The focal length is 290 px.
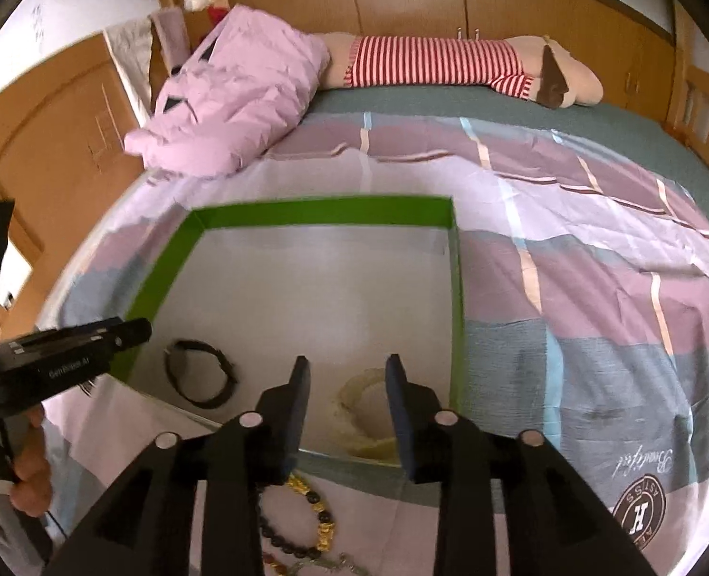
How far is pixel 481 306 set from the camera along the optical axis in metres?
0.24

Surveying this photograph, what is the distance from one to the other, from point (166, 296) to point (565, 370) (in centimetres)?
37.1

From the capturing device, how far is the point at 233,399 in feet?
0.73

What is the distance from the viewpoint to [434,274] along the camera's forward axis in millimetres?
269

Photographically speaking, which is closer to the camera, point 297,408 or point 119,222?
point 297,408

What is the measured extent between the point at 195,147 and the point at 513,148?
55.2cm

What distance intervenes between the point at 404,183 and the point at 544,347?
0.26 meters

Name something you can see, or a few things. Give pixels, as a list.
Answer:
- pale bracelet (354, 399)

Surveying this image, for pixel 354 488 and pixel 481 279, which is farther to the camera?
pixel 481 279

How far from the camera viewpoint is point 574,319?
8.31 inches

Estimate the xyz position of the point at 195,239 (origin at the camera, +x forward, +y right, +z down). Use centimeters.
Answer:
(29.5, -18.0, -5.5)

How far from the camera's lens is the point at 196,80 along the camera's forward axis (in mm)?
419

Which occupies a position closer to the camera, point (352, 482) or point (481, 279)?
point (352, 482)

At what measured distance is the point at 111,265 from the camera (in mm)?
380

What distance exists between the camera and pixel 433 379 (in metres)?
0.21

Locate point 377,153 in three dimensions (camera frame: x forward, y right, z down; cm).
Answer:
(42.3, 3.6, -20.9)

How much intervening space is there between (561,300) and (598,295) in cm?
4.8

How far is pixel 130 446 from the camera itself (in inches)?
7.68
